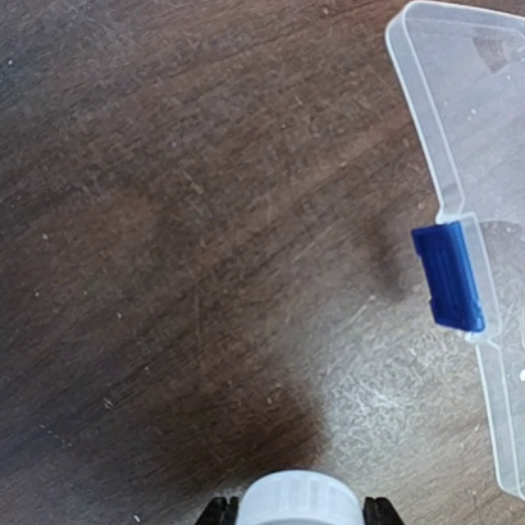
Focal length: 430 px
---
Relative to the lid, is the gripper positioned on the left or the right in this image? left
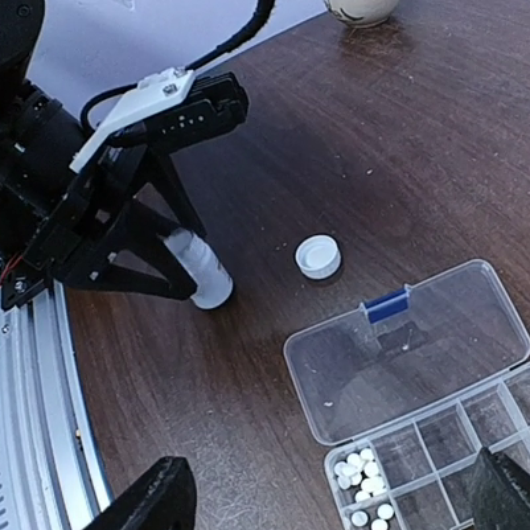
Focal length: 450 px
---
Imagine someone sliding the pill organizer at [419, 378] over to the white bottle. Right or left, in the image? left
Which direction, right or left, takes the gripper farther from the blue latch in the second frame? left
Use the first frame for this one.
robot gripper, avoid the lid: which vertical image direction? down
